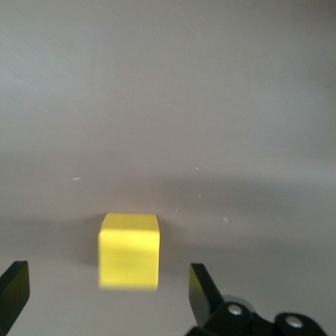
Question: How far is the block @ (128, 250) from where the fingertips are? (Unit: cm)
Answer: Around 6.0 centimeters

